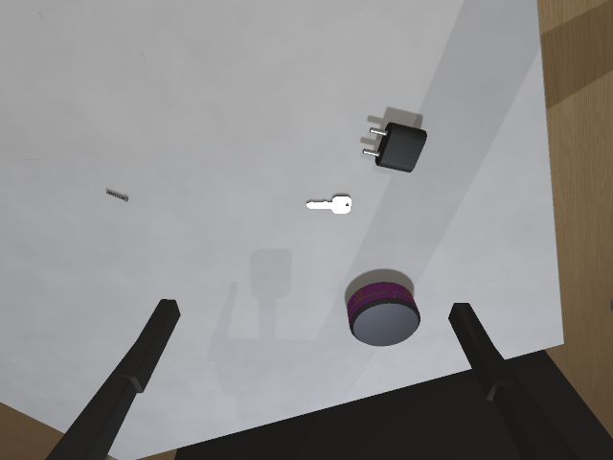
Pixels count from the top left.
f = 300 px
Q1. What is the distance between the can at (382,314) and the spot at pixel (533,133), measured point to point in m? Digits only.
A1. 0.232

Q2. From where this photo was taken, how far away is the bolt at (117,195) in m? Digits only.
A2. 0.298

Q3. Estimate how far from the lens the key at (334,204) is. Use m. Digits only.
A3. 0.305

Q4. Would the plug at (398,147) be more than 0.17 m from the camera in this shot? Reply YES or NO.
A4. YES

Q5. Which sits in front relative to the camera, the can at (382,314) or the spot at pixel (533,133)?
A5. spot at pixel (533,133)

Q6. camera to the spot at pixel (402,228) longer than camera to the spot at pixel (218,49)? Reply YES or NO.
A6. YES

